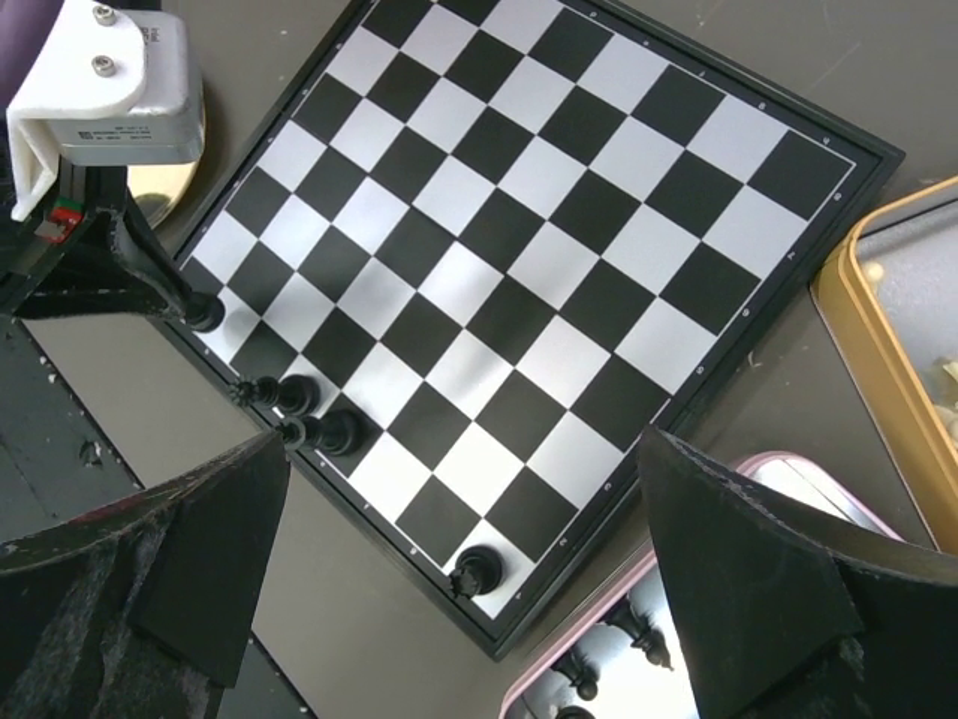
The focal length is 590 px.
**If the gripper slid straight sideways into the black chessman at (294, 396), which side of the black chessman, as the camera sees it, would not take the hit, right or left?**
Left.

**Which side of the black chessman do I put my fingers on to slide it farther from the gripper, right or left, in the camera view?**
Right.

